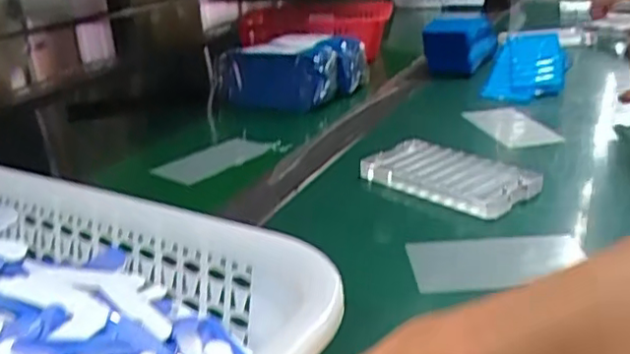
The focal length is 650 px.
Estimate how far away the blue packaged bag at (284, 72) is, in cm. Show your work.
Endpoints: (218, 72), (367, 72)
Actual span ≈ 17.7 cm
Span in the image = 367 − 218 = 149 px
Depth = focal length × actual span / span in the image = 650 × 17.7 / 149 = 77.2 cm
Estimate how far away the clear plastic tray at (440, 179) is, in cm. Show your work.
Endpoints: (373, 154), (528, 199)
Actual span ≈ 12.4 cm
Span in the image = √((528 − 373)² + (199 − 154)²) = 161 px
Depth = focal length × actual span / span in the image = 650 × 12.4 / 161 = 50.1 cm
